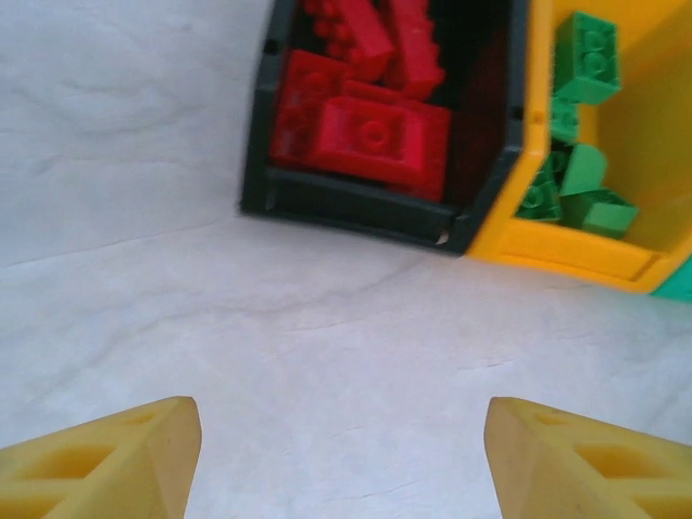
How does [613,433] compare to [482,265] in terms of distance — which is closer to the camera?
[613,433]

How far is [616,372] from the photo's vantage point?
26.9 centimetres

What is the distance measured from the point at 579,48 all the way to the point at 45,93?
0.306 metres

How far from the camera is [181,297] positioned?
0.716ft

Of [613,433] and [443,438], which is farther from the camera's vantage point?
[443,438]

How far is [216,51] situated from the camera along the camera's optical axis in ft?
0.814

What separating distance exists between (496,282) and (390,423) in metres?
0.106

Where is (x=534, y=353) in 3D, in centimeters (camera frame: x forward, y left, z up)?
(25.9, -11.9, -5.6)

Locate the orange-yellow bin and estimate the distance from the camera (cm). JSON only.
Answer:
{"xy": [563, 243], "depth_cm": 22.4}

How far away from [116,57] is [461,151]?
19.8 cm

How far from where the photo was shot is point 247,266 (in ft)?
0.751

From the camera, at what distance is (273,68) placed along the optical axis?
6.61 inches

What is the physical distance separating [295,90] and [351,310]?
0.404 feet

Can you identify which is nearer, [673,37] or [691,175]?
[691,175]

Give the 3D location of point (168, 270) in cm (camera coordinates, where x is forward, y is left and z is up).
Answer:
(21.9, 8.9, -0.5)

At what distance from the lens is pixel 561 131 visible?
0.853 ft

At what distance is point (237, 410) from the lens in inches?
8.45

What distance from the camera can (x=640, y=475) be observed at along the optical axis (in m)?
0.065
